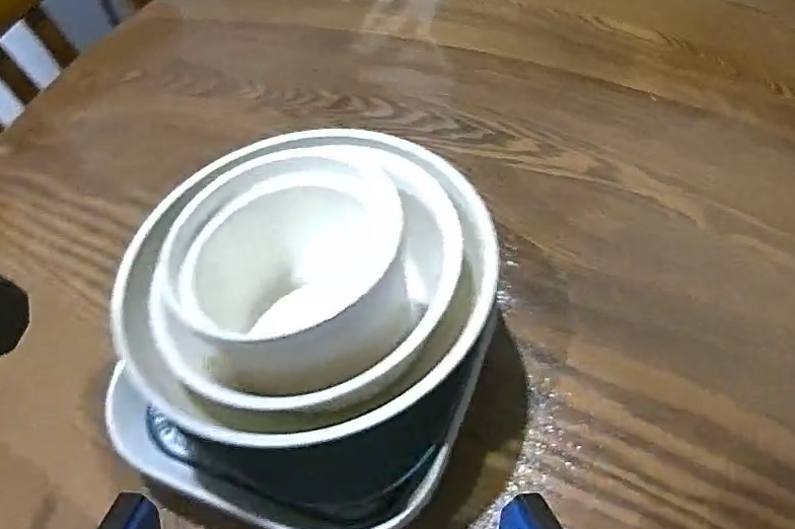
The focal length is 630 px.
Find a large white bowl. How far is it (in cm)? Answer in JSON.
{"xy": [449, 344], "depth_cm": 19.6}
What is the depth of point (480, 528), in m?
0.225
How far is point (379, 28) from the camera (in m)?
0.421
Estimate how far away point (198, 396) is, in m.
0.205
